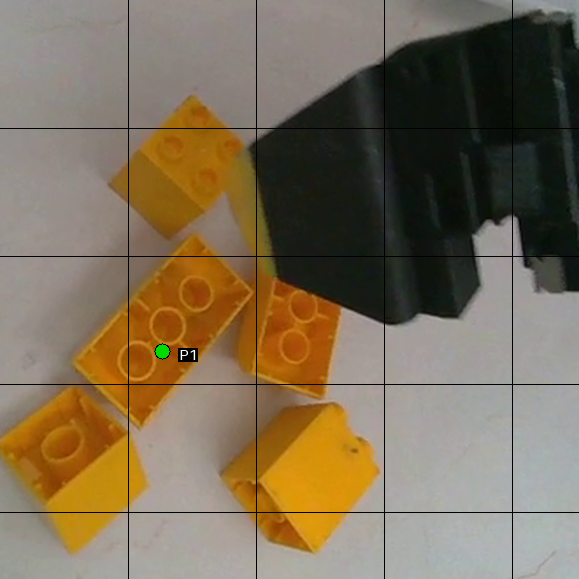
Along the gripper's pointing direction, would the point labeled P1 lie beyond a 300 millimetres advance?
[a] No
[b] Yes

[a]

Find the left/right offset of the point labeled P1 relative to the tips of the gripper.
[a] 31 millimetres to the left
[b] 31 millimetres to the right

[a]

